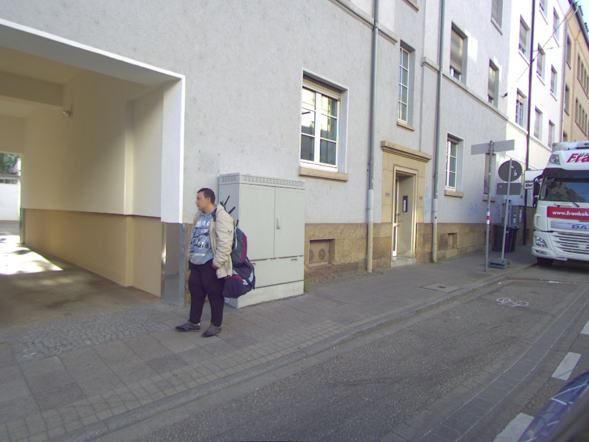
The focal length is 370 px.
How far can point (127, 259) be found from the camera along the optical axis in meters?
6.14

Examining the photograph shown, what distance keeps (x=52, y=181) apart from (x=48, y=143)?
1.11m

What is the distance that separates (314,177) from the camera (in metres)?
7.05

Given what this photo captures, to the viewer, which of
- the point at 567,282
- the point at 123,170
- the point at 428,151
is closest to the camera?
the point at 123,170

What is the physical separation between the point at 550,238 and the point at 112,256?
11741 mm

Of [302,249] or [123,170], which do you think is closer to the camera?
[123,170]

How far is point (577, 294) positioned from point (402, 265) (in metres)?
3.42

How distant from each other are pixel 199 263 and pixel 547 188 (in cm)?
1255

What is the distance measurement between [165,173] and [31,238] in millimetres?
9253

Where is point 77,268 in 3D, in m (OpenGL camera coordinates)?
(-4.54, -0.97, -7.37)

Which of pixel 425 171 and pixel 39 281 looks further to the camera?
pixel 425 171

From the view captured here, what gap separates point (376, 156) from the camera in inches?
343

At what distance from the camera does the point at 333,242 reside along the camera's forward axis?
302 inches

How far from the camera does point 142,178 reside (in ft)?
19.1

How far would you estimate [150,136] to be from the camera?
5.58m

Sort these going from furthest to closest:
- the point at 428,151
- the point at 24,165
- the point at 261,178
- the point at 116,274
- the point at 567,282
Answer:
1. the point at 24,165
2. the point at 428,151
3. the point at 567,282
4. the point at 116,274
5. the point at 261,178

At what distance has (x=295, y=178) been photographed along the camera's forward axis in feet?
21.6

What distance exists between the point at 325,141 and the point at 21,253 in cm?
852

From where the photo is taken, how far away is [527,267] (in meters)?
10.9

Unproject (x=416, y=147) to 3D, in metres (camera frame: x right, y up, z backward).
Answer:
(3.35, 1.95, -10.28)

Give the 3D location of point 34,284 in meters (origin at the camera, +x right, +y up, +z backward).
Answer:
(-4.36, -1.03, -5.86)

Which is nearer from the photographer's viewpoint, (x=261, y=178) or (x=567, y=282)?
(x=261, y=178)

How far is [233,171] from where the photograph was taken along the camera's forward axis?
5.25 meters
